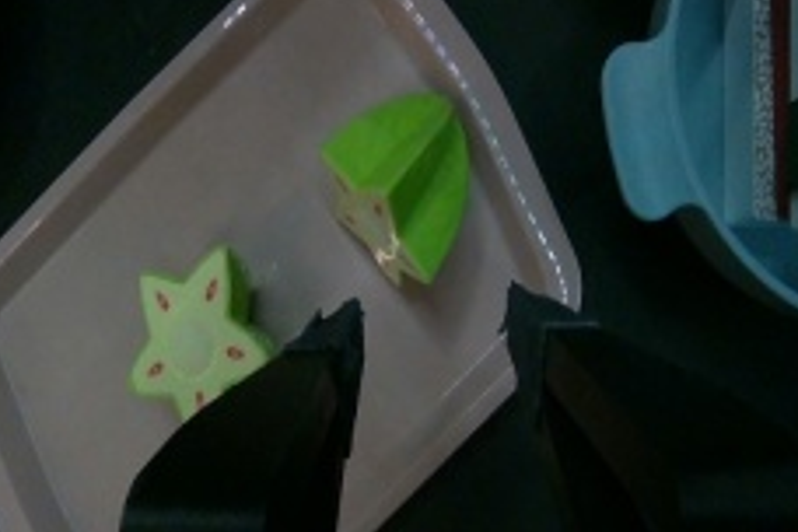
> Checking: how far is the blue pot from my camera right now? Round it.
15 cm
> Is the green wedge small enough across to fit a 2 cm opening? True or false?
False
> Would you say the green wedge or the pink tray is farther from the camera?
The pink tray
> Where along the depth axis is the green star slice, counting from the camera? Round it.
17 cm
